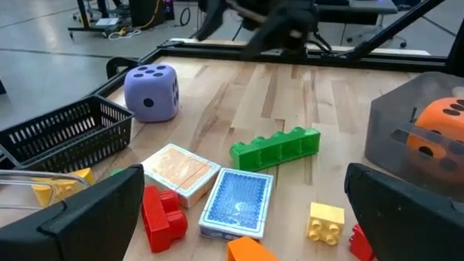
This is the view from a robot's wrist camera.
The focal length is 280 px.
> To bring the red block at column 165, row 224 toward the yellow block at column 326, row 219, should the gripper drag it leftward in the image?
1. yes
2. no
2
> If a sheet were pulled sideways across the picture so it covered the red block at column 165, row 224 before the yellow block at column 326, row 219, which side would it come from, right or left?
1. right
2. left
2
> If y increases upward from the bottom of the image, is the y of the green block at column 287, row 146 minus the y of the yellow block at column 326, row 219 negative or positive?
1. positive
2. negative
1
